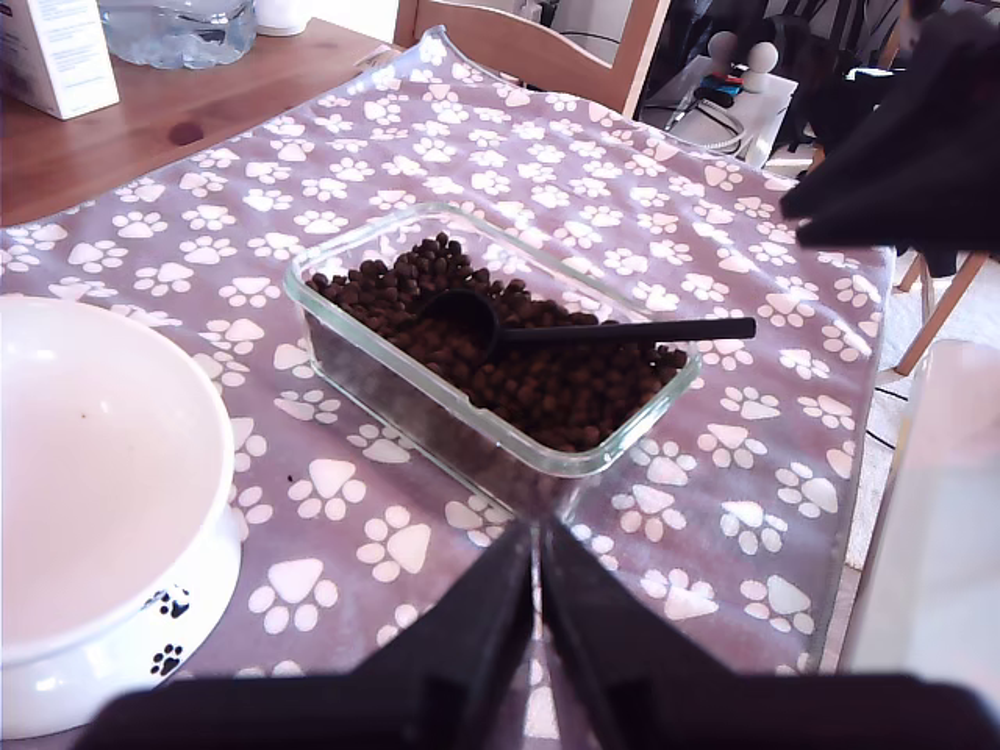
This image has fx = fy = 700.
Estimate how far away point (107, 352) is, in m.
0.268
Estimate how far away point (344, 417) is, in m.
0.353
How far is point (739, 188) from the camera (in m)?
0.609
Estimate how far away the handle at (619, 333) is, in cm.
32.5
